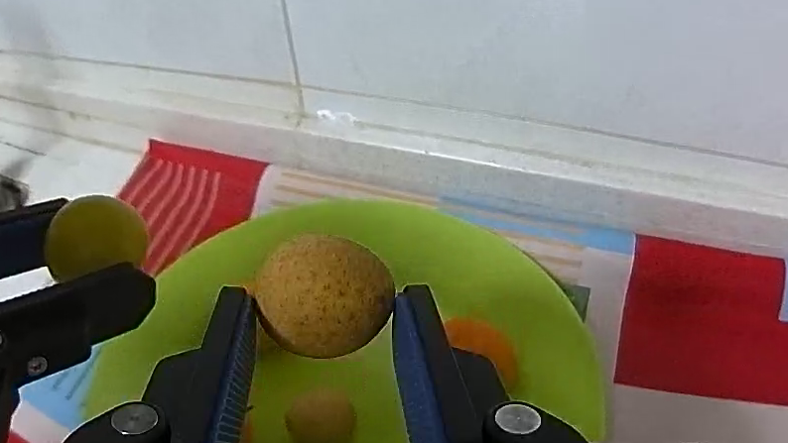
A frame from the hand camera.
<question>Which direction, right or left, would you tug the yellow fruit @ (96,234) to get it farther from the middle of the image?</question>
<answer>left</answer>
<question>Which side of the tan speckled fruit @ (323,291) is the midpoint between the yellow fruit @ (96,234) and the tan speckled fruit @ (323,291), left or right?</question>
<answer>left</answer>
